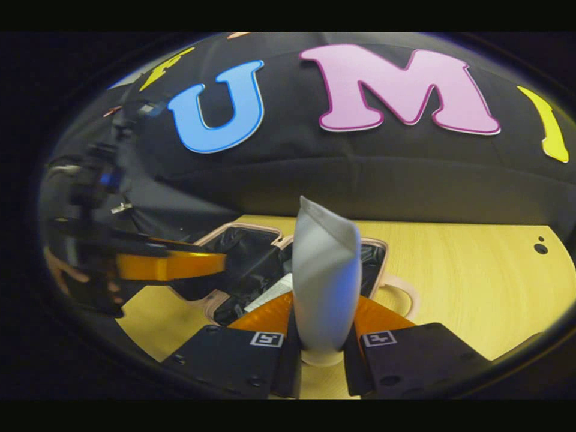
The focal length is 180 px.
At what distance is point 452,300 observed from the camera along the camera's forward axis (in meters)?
0.173

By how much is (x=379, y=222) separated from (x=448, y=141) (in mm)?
332

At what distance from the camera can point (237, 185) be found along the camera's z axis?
0.538 m

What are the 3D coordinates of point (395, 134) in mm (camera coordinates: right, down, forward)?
(213, -203, 291)

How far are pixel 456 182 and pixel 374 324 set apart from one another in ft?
1.450

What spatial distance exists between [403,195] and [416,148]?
15.1cm

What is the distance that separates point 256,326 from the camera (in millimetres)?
83

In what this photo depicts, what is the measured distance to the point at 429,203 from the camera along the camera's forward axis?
361 mm

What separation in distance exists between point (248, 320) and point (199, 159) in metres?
0.523

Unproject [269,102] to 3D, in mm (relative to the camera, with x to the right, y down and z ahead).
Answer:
(-58, -301, 332)

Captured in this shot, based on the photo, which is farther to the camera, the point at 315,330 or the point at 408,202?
the point at 408,202

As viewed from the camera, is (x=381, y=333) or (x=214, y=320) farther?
(x=214, y=320)

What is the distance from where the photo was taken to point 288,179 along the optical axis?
48.1 cm

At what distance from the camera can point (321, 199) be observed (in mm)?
496

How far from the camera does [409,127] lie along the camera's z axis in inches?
10.33

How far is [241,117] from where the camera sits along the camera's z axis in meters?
0.376

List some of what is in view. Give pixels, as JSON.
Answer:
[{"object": "white bottle", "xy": [270, 292]}, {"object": "open suitcase", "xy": [246, 231]}, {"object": "table", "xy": [474, 276]}]

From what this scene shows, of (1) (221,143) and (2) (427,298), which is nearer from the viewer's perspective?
(2) (427,298)
